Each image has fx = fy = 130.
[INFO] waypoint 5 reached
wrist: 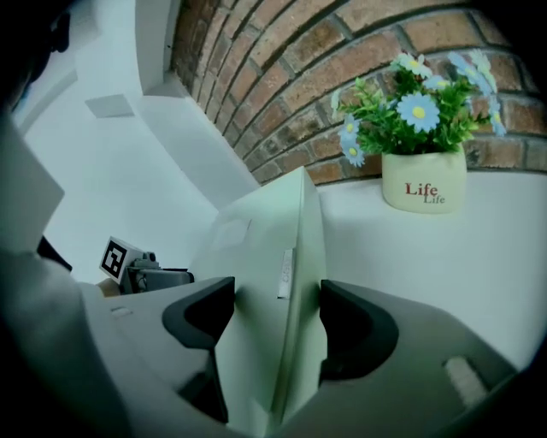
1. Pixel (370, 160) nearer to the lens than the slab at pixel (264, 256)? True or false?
false
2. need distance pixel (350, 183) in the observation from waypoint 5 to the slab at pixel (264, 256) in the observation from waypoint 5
10.1 inches
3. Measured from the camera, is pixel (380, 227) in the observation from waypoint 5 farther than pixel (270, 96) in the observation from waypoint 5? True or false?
false
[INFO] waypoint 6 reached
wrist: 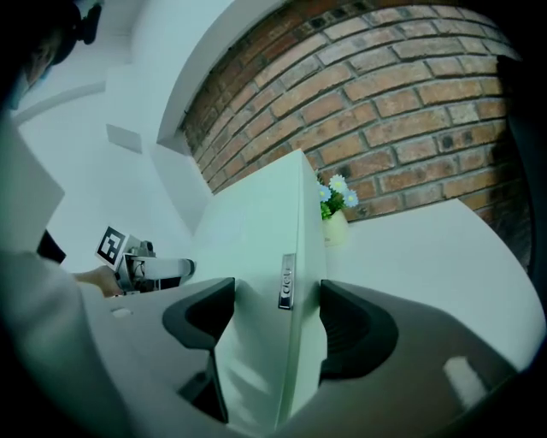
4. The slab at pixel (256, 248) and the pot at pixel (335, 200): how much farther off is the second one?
6.1 inches
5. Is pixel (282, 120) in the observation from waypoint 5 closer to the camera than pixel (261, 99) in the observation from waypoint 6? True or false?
true
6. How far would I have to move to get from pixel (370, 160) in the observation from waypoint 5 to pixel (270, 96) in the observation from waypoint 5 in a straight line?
9.6 inches
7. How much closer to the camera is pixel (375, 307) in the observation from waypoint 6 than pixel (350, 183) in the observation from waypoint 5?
8.5 inches
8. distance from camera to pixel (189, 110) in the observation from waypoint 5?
13.6 inches
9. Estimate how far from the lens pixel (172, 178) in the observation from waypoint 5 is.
14.2 inches
